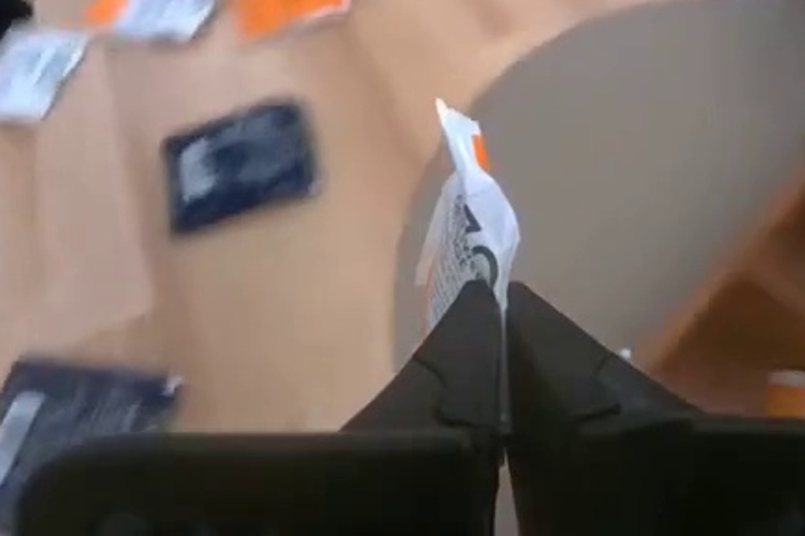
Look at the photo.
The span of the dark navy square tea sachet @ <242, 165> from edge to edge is 72 mm.
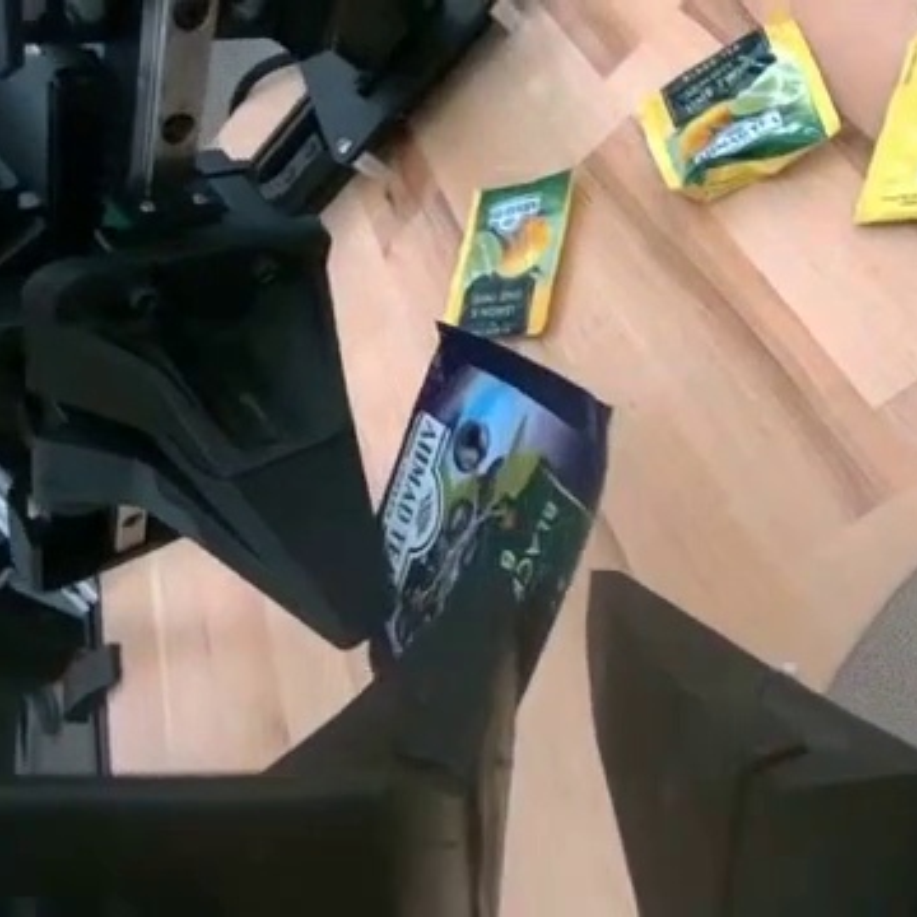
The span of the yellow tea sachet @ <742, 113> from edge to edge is 66 mm.
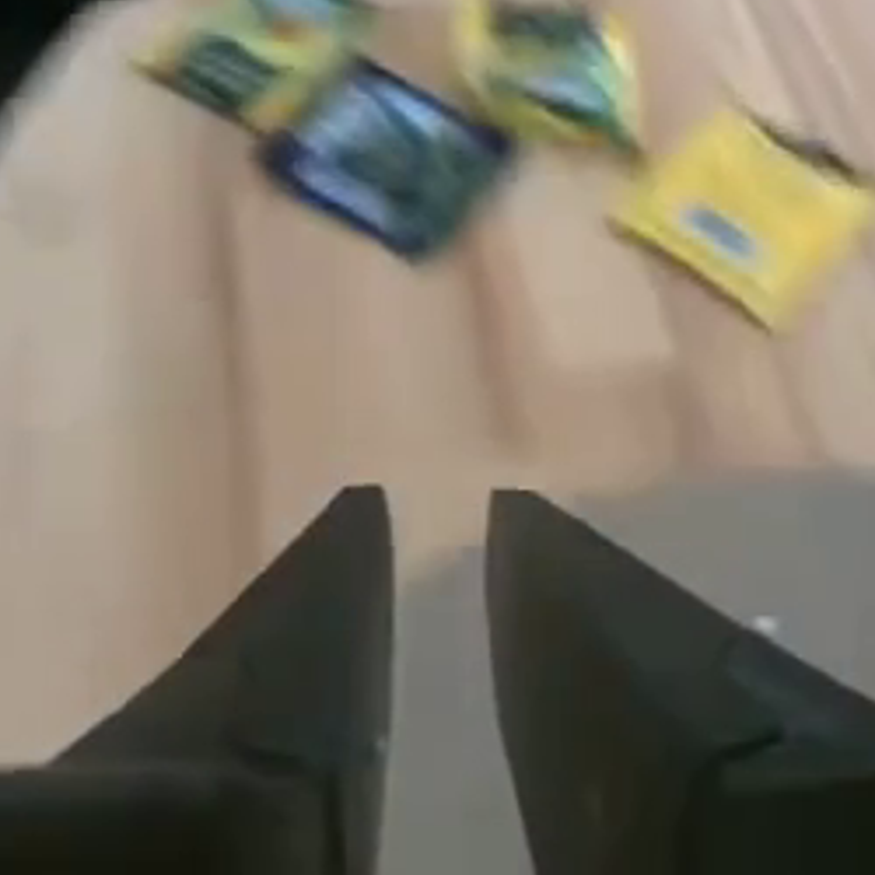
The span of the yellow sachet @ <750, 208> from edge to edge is 65 mm.
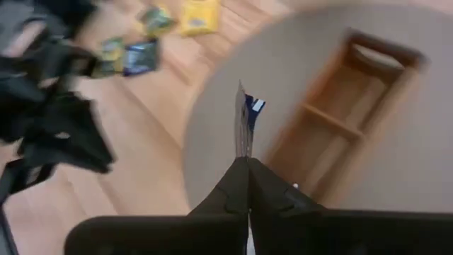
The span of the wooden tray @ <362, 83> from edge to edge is 74 mm.
